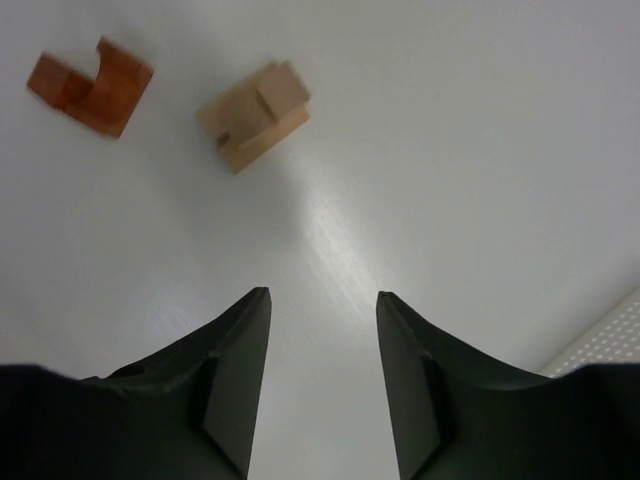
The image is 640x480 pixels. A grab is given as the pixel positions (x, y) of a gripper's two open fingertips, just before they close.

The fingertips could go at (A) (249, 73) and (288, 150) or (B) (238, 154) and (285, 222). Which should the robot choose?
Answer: A

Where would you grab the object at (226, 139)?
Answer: [[228, 83], [282, 153]]

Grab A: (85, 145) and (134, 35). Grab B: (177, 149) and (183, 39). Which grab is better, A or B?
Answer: A

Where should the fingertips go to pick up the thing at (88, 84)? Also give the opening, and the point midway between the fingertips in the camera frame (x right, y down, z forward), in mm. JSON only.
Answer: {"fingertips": [[64, 128], [110, 29]], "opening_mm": 79, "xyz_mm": [-174, -120, 283]}

